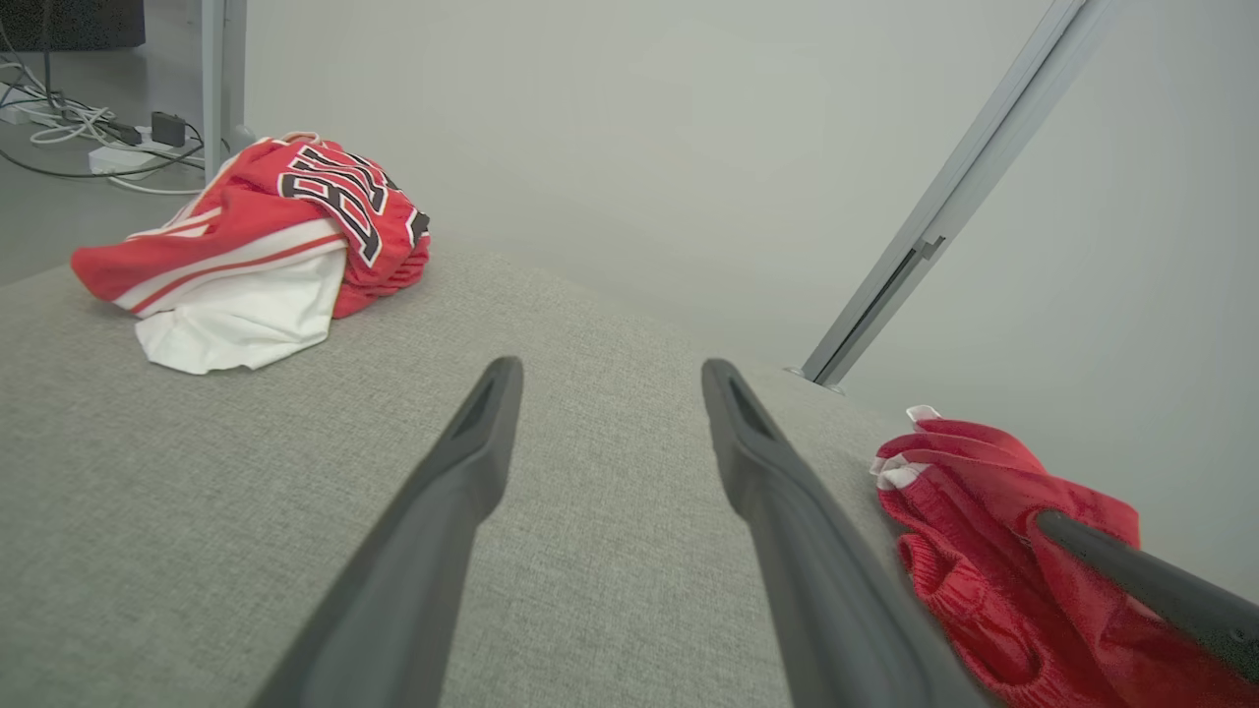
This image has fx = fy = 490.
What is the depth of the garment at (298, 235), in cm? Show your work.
True span ≈ 15.6 cm
Opposite edges: (136, 333), (389, 181)
Span in pixels = sqrt((389 - 136)^2 + (333 - 181)^2) = 295 px
Distance from the camera = focal length * true span / span in pixels = 490 * 15.6 / 295 = 25.9 cm
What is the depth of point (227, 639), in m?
0.146
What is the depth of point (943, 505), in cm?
27.0
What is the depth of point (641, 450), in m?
0.278
